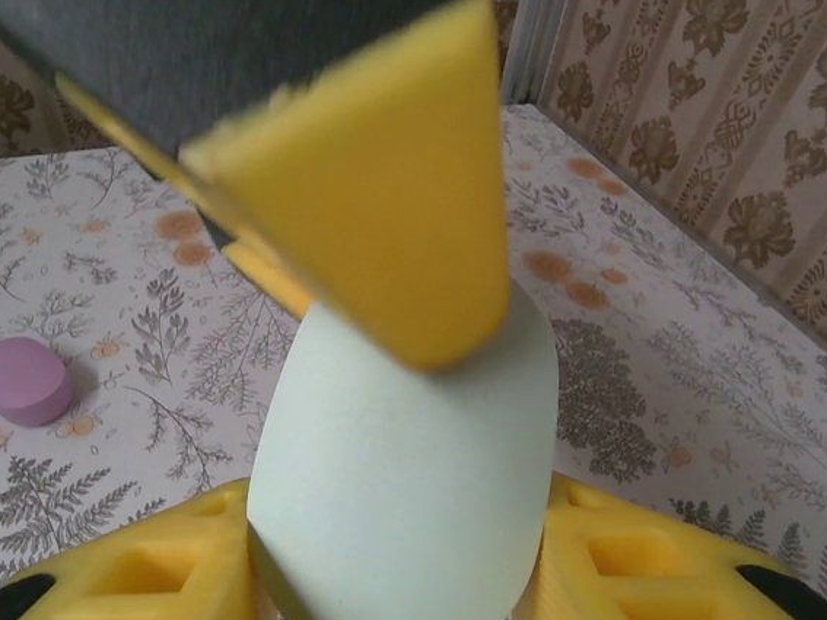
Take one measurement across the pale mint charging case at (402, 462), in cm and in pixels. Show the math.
Actual size ≈ 4.1 cm
Edges: (254, 462), (552, 462)
Apparent size = 552 - 254 = 298 px
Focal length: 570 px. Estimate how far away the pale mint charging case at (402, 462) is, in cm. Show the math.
Distance from the camera = focal length × actual size / apparent size = 570 × 4.1 / 298 = 7.8 cm
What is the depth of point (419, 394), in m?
0.078
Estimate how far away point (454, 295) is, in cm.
6.8
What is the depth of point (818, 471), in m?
0.346
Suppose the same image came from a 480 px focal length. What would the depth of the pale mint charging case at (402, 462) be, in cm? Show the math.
Distance from the camera = focal length × actual size / apparent size = 480 × 4.1 / 298 = 6.6 cm
